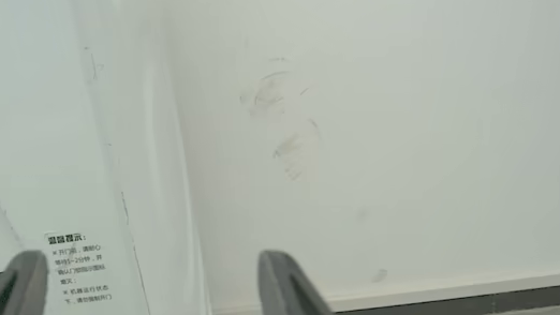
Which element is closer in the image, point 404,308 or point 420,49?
point 420,49

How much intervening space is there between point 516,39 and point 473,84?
8.2 cm

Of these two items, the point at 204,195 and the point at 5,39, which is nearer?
the point at 5,39

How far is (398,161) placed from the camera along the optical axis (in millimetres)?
958

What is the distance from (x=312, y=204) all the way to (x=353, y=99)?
18.5 centimetres

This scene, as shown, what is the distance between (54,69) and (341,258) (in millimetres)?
802

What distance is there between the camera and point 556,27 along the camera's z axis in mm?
927

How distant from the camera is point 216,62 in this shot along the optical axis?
0.879 m

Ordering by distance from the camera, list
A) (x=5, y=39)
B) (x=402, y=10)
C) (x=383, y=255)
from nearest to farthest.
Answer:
(x=5, y=39)
(x=402, y=10)
(x=383, y=255)

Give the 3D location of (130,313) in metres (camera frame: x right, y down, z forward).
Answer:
(-0.089, 0.094, 0.306)

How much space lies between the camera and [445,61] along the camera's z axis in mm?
921

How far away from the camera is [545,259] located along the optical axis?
40.75 inches

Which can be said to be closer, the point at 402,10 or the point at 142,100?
the point at 142,100

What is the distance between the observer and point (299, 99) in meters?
0.911

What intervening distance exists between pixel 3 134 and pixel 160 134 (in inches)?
9.90

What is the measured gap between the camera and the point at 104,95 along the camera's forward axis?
0.910ft

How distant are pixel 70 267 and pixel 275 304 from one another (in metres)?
0.228

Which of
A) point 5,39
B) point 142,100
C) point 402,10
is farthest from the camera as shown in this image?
point 402,10

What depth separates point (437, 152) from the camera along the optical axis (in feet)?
3.150

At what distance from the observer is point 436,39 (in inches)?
35.84

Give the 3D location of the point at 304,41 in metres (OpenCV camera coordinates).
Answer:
(0.031, -0.177, 0.887)

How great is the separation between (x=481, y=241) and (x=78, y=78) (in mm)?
889

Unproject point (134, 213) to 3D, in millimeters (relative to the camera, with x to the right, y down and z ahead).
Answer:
(-85, 32, 306)
